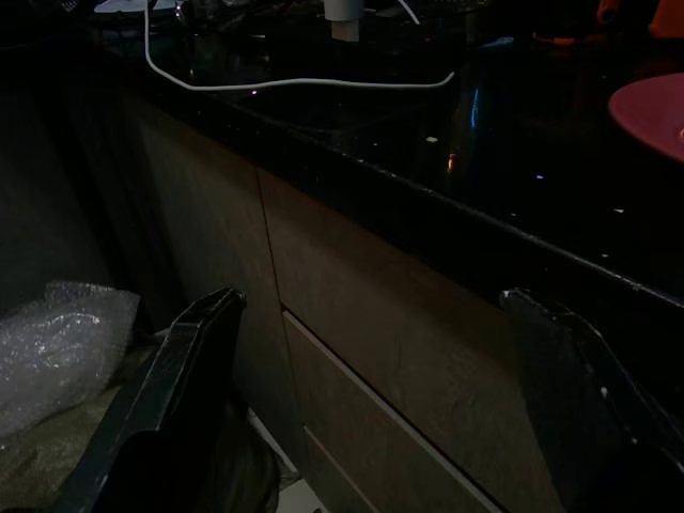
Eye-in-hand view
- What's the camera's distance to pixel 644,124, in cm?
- 24.0 cm
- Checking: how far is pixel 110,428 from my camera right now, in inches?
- 2.5 in
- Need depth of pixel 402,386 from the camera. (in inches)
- 14.1 in
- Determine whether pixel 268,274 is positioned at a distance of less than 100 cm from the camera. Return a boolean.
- true
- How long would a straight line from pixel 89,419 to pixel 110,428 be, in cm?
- 70.1 cm
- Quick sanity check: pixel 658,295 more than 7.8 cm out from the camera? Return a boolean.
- true
